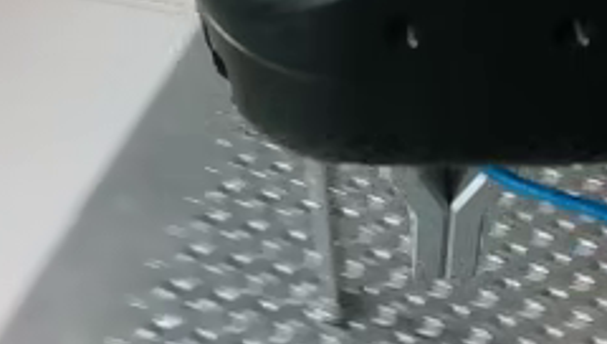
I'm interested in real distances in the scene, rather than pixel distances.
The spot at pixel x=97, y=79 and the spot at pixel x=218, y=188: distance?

~1.217 m

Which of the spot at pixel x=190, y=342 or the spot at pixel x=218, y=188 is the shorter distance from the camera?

Going with the spot at pixel x=190, y=342.

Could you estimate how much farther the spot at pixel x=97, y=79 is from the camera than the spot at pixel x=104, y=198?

Roughly 1.152 m.

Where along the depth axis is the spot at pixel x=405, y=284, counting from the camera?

About 0.335 m.

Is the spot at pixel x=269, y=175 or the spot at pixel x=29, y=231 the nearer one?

The spot at pixel x=269, y=175 is in front.

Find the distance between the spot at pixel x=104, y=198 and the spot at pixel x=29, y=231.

Close to 0.982 m.

